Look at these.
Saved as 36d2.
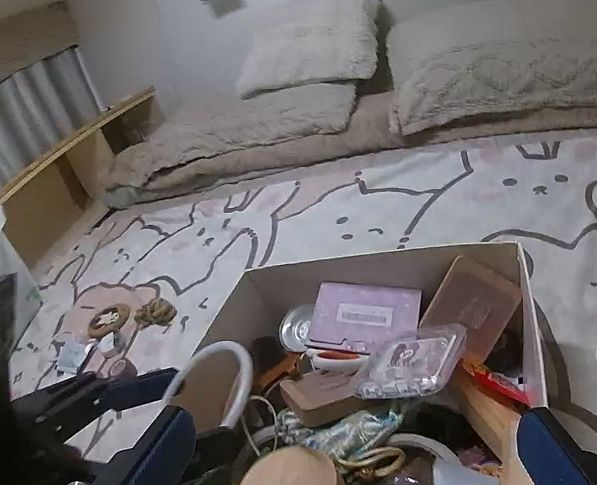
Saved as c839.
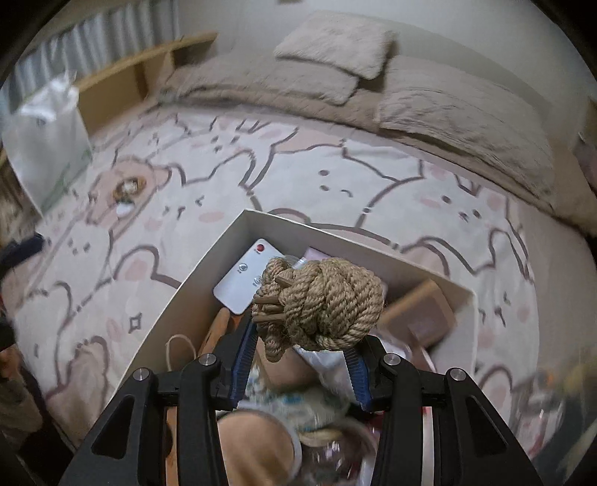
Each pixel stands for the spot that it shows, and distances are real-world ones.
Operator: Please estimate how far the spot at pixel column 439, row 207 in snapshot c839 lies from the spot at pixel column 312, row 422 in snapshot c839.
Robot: ~44.0 centimeters
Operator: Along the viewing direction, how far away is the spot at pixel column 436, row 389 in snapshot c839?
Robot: The spot at pixel column 436, row 389 in snapshot c839 sits about 6.2 centimeters away.
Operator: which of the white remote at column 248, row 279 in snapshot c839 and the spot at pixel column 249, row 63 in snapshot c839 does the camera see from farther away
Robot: It's the spot at pixel column 249, row 63 in snapshot c839.
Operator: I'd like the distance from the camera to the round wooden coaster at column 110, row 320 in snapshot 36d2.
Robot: Around 65.4 centimeters.
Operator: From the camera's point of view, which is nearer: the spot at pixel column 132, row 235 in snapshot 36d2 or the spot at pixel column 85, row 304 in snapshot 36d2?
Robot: The nearer one is the spot at pixel column 85, row 304 in snapshot 36d2.
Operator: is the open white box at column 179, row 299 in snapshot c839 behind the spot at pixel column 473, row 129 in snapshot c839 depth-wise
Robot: No
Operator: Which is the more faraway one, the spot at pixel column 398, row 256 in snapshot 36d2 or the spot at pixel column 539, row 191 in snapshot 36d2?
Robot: The spot at pixel column 539, row 191 in snapshot 36d2 is the farther one.
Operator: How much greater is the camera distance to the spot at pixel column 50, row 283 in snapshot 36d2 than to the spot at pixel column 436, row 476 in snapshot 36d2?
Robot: The spot at pixel column 50, row 283 in snapshot 36d2 sits 74.1 centimeters further back.
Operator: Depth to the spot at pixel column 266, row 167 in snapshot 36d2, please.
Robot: Looks like 93.3 centimeters.
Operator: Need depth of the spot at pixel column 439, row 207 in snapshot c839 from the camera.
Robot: 40.3 centimeters.
